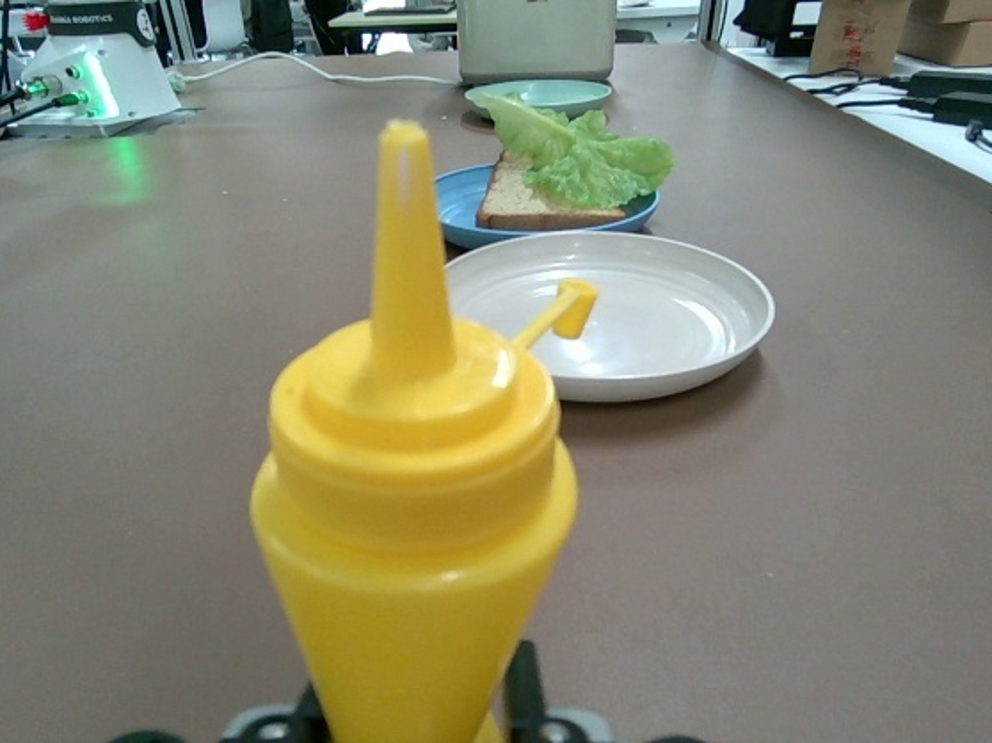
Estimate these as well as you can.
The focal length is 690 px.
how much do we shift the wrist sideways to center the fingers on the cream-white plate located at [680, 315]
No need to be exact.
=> 13 cm right.
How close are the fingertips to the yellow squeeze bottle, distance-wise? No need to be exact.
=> 10 cm.
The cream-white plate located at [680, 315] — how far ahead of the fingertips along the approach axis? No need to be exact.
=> 26 cm.
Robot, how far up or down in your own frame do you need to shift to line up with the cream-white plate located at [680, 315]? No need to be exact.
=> 10 cm up.
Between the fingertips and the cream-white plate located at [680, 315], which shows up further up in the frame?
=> The cream-white plate located at [680, 315].
